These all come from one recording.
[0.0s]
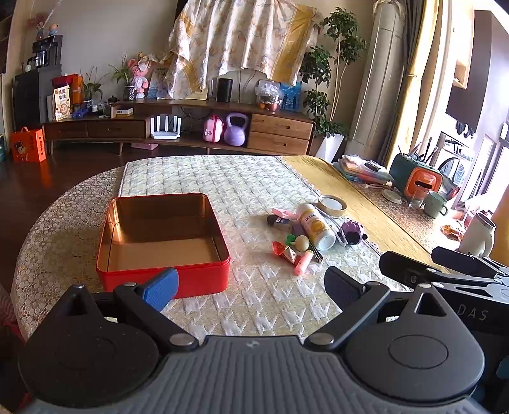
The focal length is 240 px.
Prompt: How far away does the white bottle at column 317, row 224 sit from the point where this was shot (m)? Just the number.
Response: 0.451

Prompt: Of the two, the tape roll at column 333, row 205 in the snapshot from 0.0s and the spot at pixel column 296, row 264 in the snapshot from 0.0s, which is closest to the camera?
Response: spot at pixel column 296, row 264 in the snapshot from 0.0s

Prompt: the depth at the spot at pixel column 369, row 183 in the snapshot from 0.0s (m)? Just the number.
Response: 0.816

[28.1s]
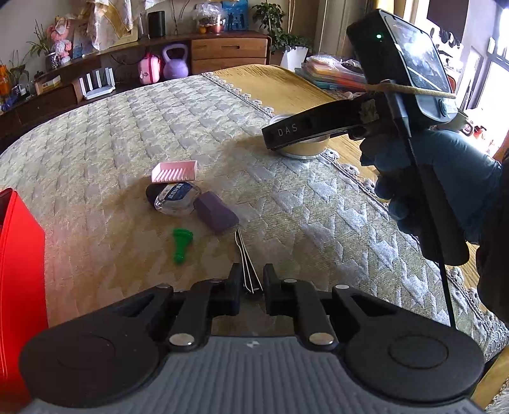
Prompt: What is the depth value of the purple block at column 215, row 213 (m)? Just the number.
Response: 0.191

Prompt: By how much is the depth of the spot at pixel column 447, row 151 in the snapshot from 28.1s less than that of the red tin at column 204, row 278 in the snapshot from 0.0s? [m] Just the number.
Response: 0.202

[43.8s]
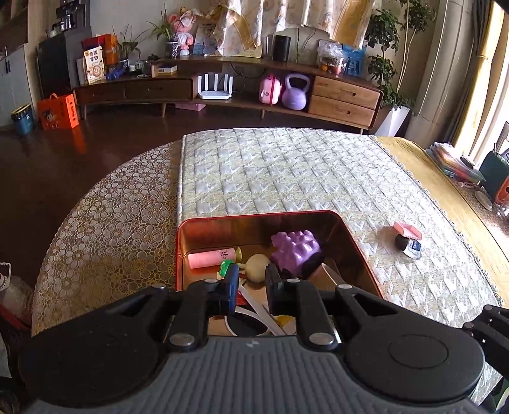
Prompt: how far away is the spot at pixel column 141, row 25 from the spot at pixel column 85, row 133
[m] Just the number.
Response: 1.040

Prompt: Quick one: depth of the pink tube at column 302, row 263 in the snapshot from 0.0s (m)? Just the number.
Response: 0.395

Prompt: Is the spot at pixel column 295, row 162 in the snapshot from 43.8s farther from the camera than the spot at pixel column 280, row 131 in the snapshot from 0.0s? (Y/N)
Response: N

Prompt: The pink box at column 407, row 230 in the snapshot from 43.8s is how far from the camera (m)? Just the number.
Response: 0.332

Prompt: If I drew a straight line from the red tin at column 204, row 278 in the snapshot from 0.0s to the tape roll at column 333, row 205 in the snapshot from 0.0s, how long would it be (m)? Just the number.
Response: 0.392

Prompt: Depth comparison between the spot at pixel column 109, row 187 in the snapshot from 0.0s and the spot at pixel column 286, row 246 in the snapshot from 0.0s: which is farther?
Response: spot at pixel column 109, row 187 in the snapshot from 0.0s

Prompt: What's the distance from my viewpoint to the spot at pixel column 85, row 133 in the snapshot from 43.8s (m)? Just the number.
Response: 1.502

